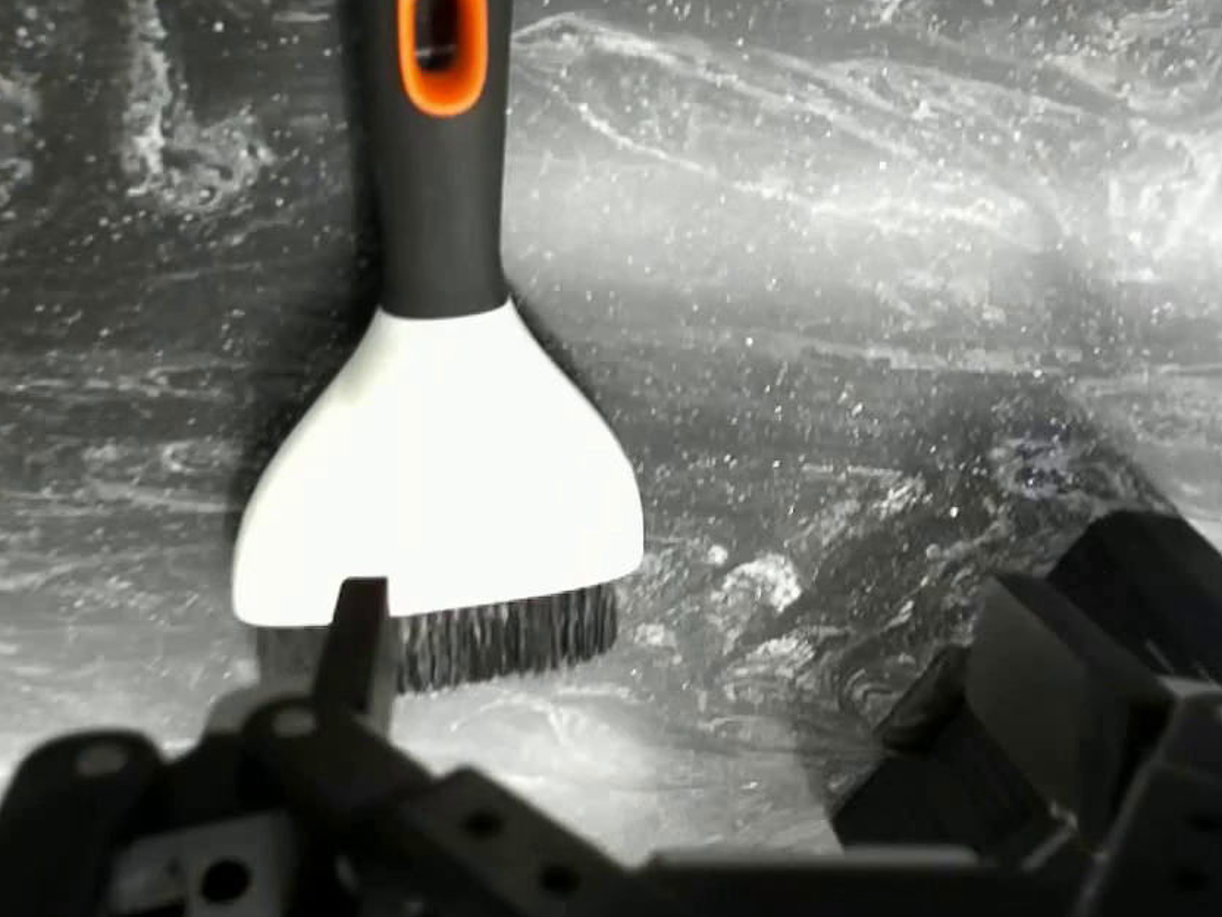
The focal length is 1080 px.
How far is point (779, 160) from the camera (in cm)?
31.1
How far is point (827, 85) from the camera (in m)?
0.298
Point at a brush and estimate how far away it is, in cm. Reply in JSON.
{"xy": [445, 485], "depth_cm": 34.0}
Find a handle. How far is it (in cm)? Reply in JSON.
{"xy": [432, 279], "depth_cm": 29.5}
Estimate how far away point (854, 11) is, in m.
0.285
